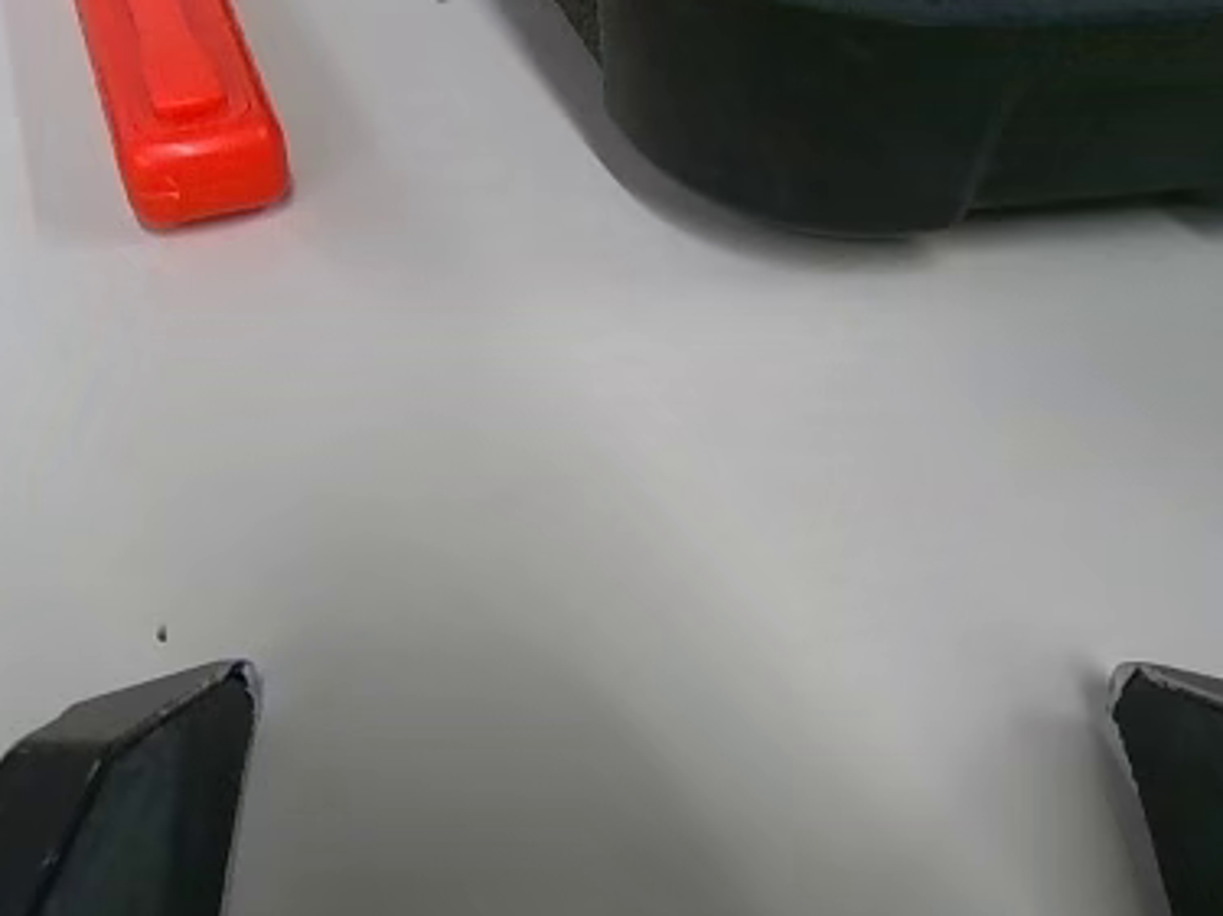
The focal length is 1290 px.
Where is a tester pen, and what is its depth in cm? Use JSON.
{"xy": [167, 53], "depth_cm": 14.0}
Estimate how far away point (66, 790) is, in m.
0.07
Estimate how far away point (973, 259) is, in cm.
13.6
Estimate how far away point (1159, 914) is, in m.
0.10
